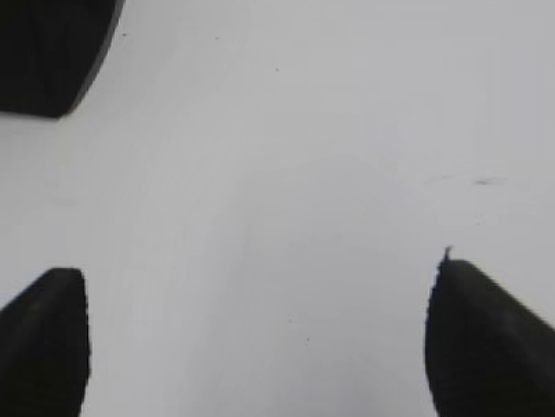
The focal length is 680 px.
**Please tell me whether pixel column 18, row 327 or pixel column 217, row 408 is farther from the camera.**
pixel column 217, row 408

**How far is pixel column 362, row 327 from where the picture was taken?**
~33.6 cm

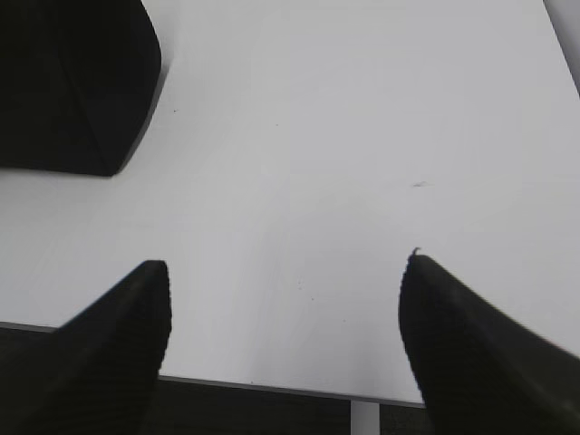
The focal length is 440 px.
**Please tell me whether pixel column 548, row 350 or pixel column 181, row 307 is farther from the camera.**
pixel column 181, row 307

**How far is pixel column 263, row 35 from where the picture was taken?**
~49.0 cm

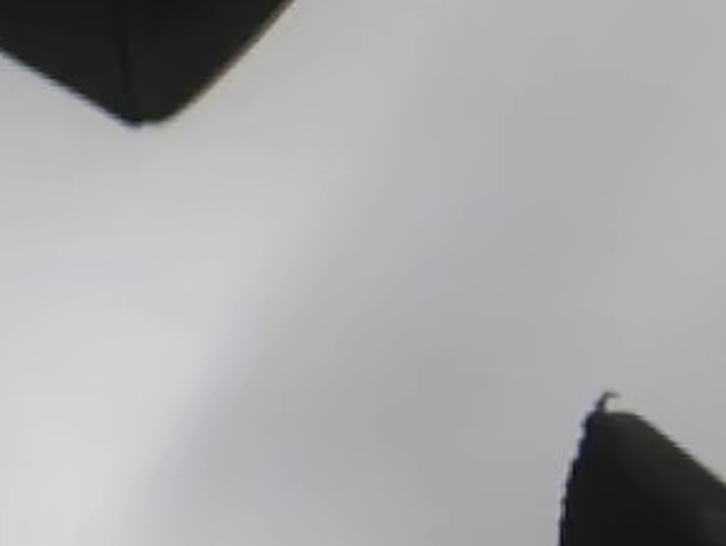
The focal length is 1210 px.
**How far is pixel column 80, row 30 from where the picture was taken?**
~34.0 cm

